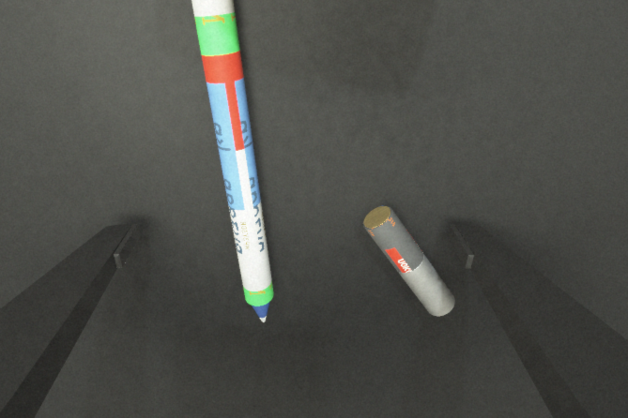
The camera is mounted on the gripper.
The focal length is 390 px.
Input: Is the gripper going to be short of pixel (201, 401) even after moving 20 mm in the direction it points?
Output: No.
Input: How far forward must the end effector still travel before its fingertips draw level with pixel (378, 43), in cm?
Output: Roughly 0.7 cm.
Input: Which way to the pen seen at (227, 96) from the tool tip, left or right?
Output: Left, that's it.
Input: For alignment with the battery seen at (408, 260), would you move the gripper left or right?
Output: Right, no doubt.
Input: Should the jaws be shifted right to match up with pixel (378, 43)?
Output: Yes.
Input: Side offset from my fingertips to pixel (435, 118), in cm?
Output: 4.1 cm right, more or less.
